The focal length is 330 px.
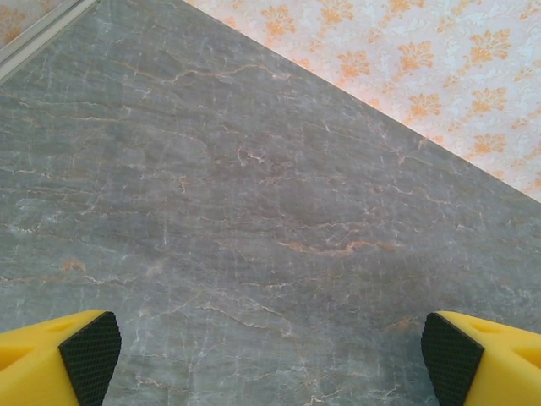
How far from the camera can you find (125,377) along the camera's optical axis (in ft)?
0.957

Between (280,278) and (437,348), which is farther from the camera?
(280,278)

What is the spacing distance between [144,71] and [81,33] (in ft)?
0.308

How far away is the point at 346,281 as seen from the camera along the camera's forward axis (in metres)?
0.411

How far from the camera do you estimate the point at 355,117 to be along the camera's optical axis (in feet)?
1.809

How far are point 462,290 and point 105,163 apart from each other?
50.0 cm

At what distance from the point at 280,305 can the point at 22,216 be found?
0.901ft

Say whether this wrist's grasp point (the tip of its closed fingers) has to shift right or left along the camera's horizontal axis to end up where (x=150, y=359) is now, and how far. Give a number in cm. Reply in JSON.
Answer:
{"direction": "left", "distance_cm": 10.8}

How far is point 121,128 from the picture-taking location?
39.4 centimetres

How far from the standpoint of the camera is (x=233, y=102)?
1.549 feet

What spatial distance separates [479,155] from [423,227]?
225 millimetres

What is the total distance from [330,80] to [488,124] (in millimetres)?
275

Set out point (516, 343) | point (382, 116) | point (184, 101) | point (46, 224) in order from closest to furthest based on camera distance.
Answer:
point (516, 343)
point (46, 224)
point (184, 101)
point (382, 116)

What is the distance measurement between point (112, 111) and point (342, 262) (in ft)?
1.115

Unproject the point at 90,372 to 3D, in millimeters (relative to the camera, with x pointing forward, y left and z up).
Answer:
(81, 43, -41)

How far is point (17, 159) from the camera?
1.111 feet

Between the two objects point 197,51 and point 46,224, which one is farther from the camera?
point 197,51

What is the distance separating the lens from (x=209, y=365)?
1.045 ft

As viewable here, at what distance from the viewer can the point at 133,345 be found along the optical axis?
11.97 inches

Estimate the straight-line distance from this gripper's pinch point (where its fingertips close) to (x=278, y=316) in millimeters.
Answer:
283

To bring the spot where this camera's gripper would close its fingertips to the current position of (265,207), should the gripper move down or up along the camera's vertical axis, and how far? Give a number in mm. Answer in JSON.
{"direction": "up", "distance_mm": 30}

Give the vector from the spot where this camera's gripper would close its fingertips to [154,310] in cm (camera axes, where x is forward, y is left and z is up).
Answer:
(22.9, 11.1, -7.0)

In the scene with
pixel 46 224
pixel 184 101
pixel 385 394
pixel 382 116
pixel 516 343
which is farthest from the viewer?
pixel 382 116

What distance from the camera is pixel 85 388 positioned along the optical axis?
79 mm

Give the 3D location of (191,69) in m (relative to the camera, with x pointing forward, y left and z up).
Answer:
(0.471, 0.107, 0.191)

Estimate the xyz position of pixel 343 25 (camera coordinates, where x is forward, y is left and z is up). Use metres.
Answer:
(0.503, -0.117, 0.271)
